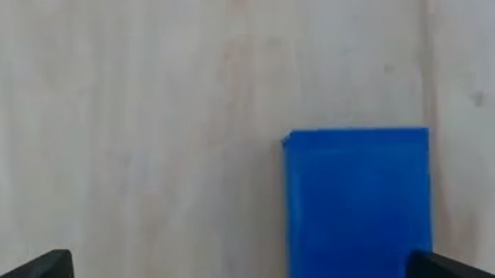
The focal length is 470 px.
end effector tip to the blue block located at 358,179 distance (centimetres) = 3.4
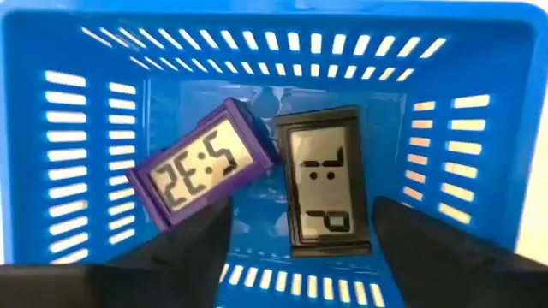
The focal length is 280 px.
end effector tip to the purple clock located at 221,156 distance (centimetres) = 3.8
